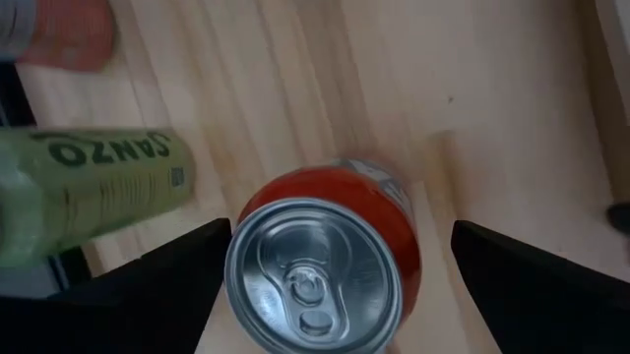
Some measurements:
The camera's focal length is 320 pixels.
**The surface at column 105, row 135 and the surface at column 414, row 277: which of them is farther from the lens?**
the surface at column 105, row 135

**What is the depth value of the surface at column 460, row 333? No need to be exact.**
204 mm

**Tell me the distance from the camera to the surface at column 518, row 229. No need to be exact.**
187 mm

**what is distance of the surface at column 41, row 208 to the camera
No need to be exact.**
133 mm

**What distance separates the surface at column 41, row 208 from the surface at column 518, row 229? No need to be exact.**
242 mm

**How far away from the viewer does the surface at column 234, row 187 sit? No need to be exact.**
230 mm

